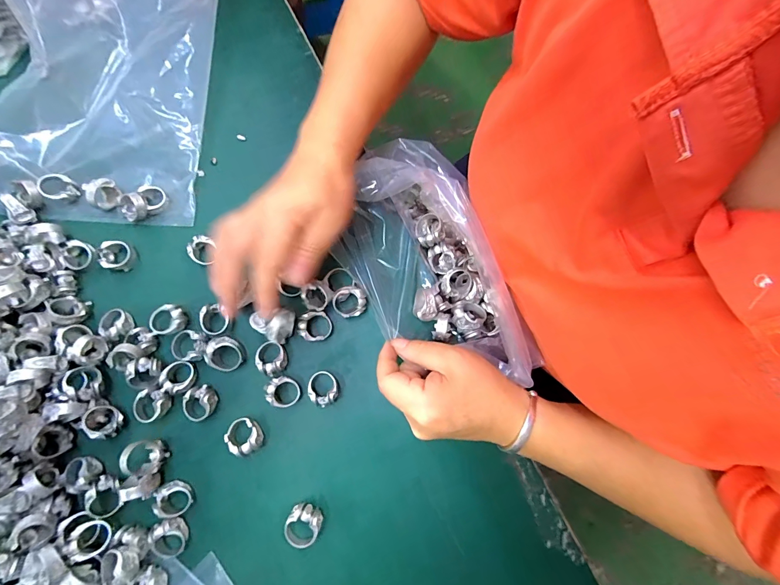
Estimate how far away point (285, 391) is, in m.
0.299
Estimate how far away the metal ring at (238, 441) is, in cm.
29.9
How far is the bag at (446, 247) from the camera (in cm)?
30.9
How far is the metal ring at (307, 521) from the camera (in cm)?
28.5
